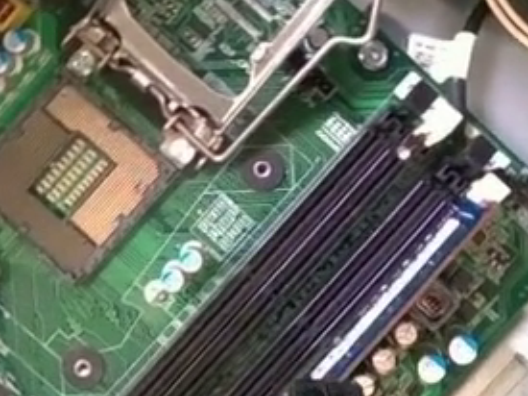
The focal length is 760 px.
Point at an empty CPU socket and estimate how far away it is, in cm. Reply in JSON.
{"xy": [93, 172], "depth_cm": 20.9}
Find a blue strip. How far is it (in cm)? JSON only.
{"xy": [409, 268], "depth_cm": 19.1}
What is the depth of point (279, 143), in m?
0.209
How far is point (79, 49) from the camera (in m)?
0.206
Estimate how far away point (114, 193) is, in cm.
20.7
